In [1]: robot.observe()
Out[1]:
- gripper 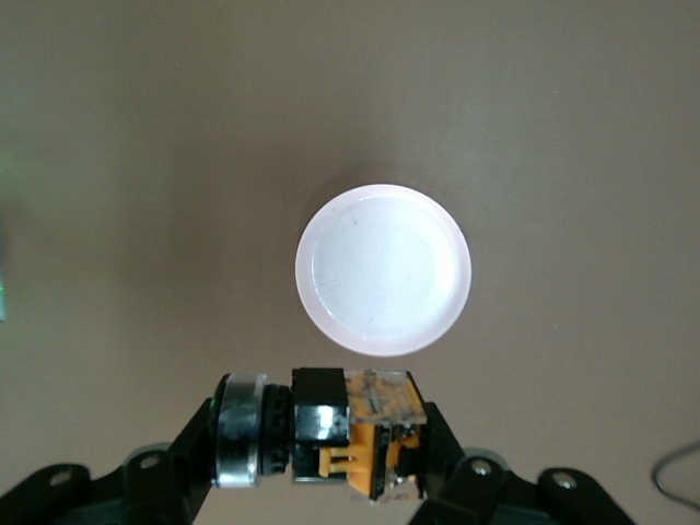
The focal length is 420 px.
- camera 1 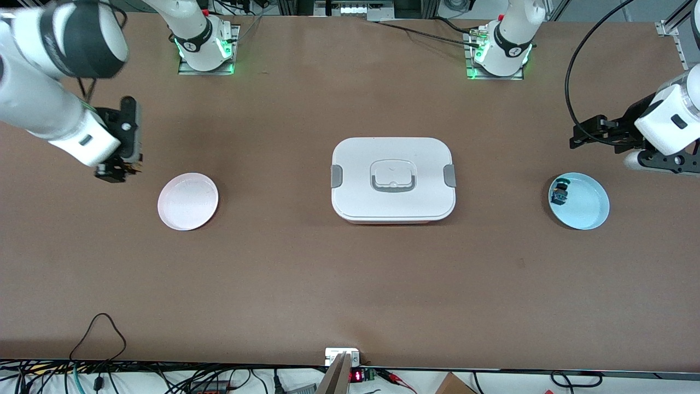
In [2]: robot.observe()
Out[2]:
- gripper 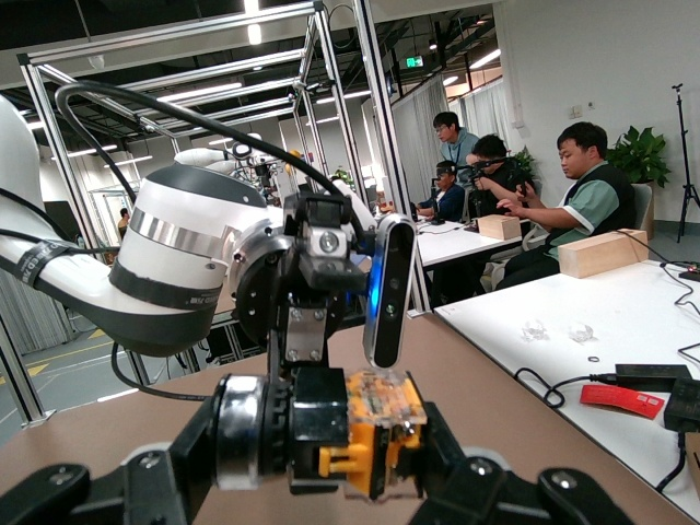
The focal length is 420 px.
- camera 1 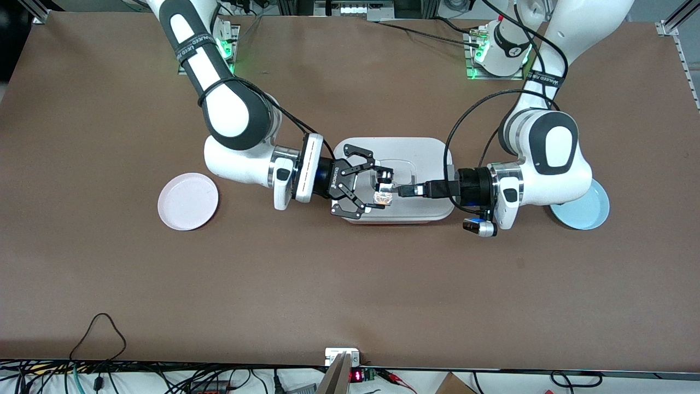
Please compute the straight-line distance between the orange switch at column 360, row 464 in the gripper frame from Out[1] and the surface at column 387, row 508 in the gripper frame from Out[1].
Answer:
46.5 cm
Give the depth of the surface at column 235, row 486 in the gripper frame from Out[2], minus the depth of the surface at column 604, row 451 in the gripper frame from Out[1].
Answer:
-34.9 cm
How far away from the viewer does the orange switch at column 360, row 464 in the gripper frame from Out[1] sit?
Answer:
12.9 cm
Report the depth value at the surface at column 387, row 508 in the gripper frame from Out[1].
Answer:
52.4 cm
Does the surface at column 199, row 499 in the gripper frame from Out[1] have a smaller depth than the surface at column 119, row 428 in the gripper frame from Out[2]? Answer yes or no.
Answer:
Yes
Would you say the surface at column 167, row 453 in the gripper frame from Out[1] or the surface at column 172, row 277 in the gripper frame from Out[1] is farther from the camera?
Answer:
The surface at column 172, row 277 in the gripper frame from Out[1]
